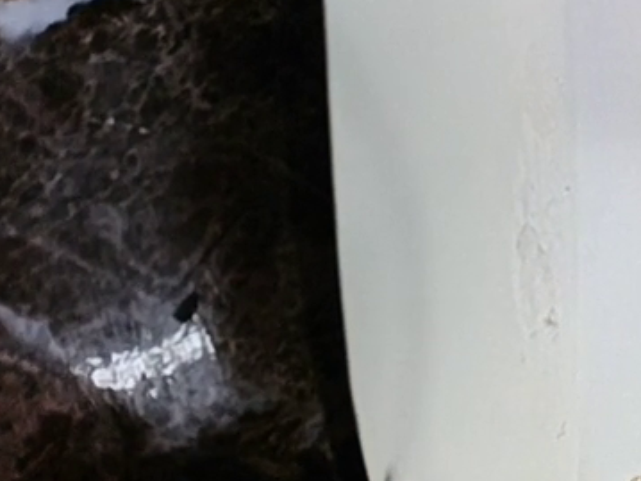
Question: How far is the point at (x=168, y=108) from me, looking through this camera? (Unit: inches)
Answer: Roughly 3.0 in.

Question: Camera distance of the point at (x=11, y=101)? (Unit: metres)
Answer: Depth: 0.062 m.

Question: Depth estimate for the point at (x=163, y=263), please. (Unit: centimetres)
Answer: That's 7.8 cm.

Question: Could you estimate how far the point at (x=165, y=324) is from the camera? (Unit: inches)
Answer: About 3.1 in from the camera.

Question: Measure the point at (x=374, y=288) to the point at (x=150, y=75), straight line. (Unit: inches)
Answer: Looks like 1.8 in.

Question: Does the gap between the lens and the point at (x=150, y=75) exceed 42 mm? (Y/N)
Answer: Y.

